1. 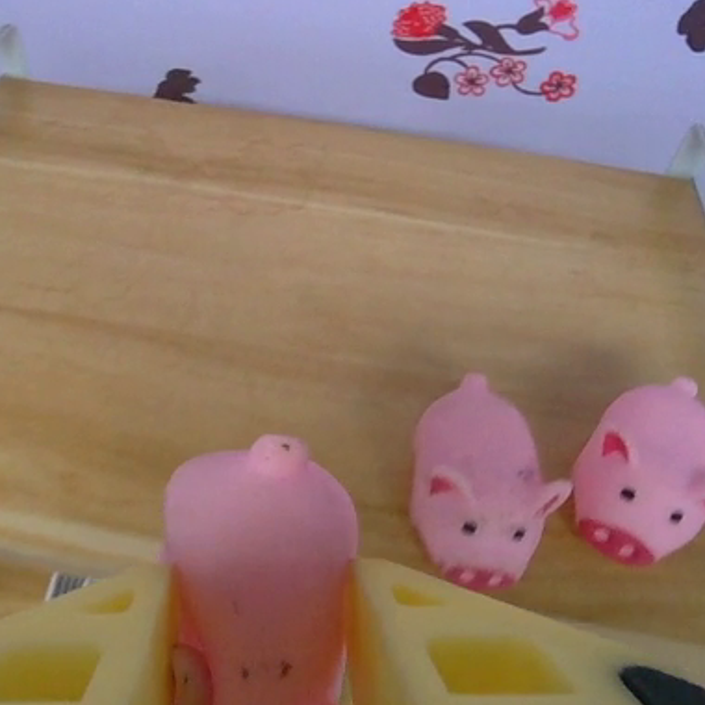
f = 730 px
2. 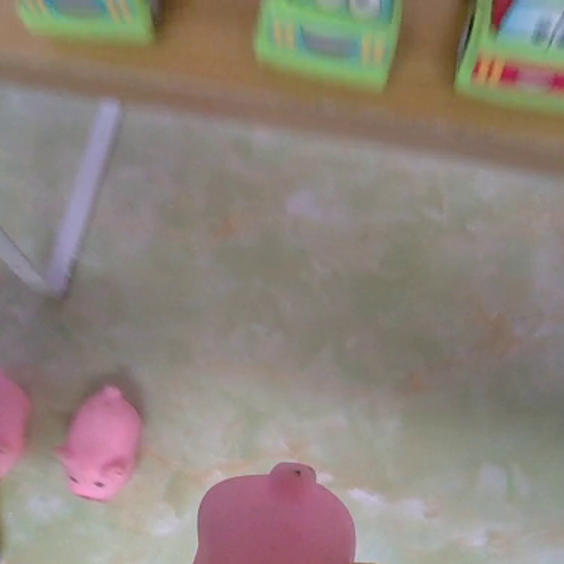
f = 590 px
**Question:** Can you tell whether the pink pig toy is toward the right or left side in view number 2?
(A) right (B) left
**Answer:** (B) left

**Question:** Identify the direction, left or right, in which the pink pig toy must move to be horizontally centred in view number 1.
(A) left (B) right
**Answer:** (A) left

